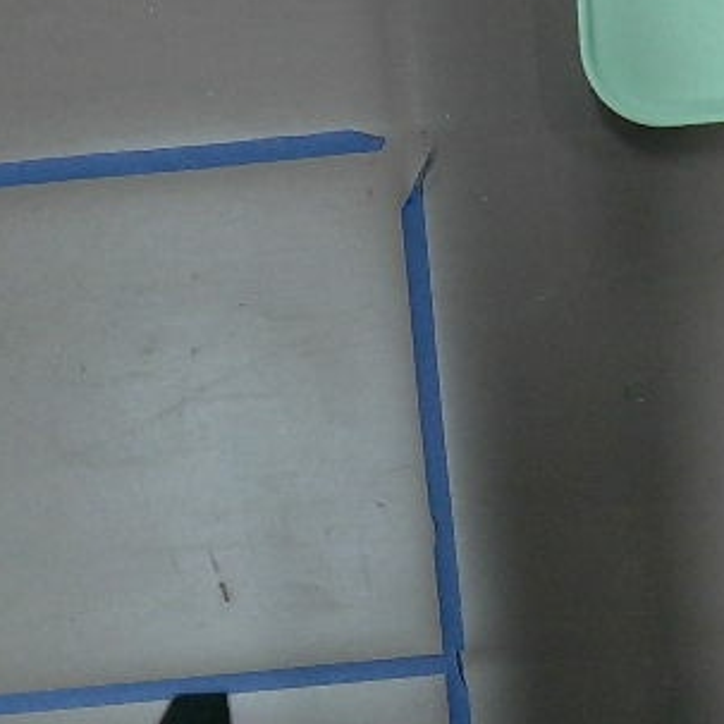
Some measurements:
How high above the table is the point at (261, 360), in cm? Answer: 0.0cm
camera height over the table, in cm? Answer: 48.7cm
